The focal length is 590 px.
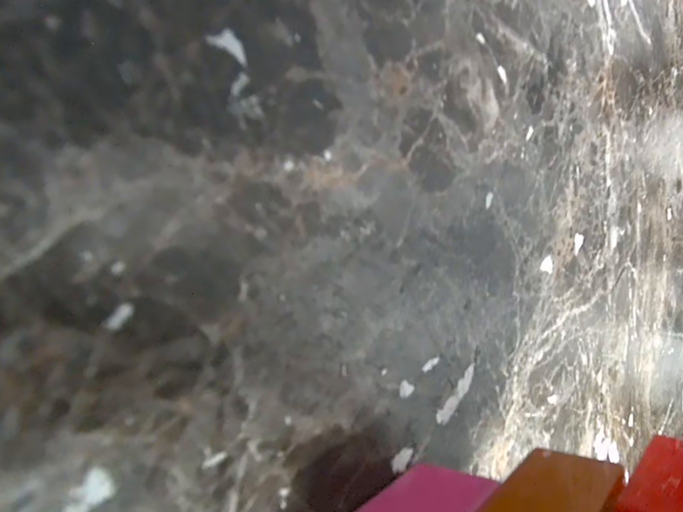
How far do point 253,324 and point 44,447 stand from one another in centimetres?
2.9

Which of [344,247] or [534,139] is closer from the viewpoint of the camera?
[344,247]

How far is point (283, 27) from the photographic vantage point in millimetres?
92

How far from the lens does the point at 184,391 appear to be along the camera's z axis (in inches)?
3.14

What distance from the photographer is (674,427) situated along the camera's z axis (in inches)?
13.12

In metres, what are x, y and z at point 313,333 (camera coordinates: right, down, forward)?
(-0.004, 0.012, 0.096)

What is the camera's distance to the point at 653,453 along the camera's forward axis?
10.2 centimetres

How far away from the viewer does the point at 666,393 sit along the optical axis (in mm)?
306

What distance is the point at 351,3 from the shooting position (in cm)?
10.3

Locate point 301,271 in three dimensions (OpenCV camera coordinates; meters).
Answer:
(-0.005, 0.003, 0.094)

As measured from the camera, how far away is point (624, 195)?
0.227 m

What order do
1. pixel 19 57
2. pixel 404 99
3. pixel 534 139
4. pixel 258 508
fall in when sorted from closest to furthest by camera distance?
1. pixel 19 57
2. pixel 258 508
3. pixel 404 99
4. pixel 534 139

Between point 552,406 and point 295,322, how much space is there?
11.4cm

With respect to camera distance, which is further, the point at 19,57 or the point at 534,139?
the point at 534,139

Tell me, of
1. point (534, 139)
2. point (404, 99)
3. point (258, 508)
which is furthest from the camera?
point (534, 139)

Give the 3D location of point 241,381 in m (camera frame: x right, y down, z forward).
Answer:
(-0.013, 0.017, 0.086)

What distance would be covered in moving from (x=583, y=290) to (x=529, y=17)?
87 millimetres

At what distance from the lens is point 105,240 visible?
73 mm

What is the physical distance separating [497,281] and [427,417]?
0.134 feet

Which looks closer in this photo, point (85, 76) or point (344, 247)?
point (85, 76)

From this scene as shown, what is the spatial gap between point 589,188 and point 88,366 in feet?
0.559

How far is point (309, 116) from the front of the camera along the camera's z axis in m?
0.095
